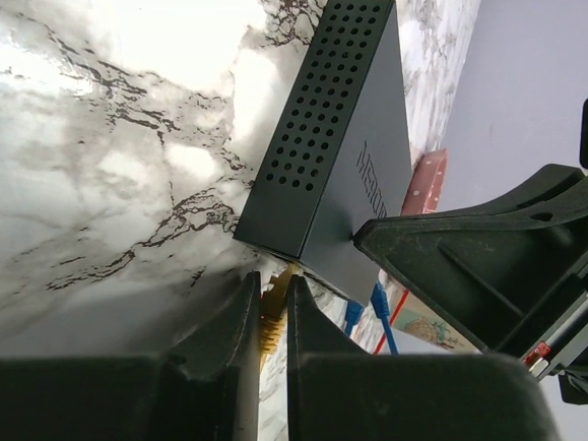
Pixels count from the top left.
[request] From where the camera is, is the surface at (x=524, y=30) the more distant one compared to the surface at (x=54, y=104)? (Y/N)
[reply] Y
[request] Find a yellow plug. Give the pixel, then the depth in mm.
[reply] (x=271, y=326), 94 millimeters
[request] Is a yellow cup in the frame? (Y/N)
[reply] N
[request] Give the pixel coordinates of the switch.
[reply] (x=326, y=168)
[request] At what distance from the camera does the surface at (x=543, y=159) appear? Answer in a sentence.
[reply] The surface at (x=543, y=159) lies at roughly 646 millimeters from the camera.
